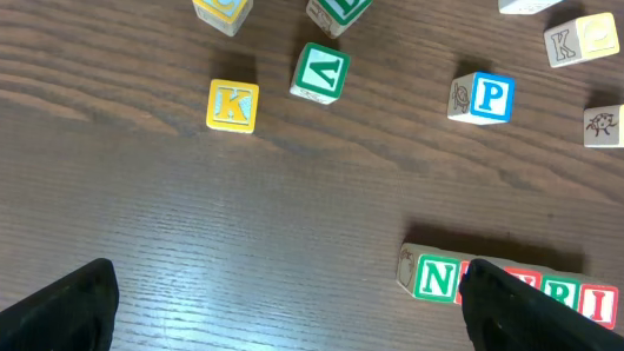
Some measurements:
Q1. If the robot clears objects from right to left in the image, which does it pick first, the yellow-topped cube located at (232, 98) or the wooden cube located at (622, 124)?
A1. the wooden cube

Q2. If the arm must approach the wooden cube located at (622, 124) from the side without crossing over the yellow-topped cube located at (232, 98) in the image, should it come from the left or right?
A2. right

